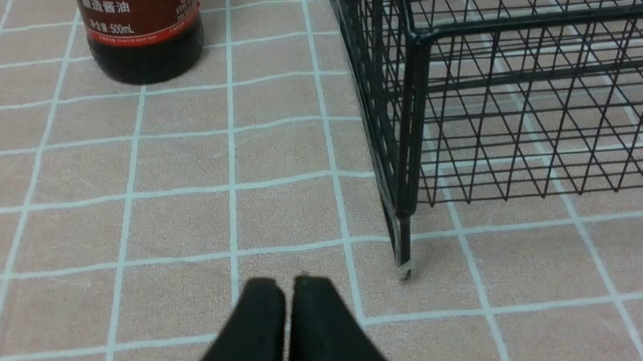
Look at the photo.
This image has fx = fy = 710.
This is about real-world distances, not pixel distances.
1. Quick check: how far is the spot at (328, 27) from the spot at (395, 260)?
roughly 17.7 cm
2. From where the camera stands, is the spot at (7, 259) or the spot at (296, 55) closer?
The spot at (7, 259) is closer.
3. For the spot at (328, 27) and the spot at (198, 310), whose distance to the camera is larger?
That's the spot at (328, 27).
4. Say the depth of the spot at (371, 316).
28.5 cm or so.
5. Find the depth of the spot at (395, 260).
Roughly 30.2 cm.
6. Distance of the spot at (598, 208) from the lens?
The camera is 32.2 cm from the spot at (598, 208).
